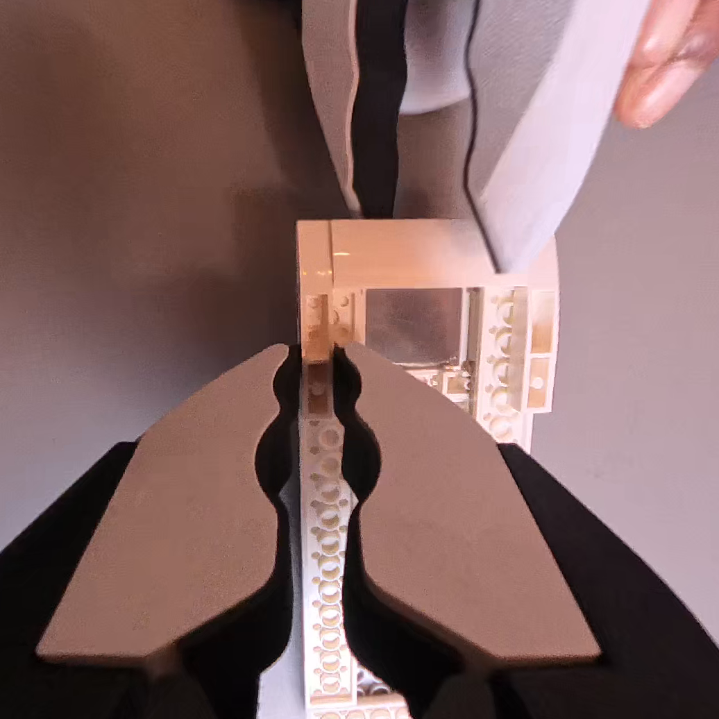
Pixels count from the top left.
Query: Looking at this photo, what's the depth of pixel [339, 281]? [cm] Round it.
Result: About 14 cm.
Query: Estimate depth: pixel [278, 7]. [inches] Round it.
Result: Around 8 in.
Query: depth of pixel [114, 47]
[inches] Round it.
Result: Roughly 7 in.
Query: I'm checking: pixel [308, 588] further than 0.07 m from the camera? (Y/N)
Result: Y
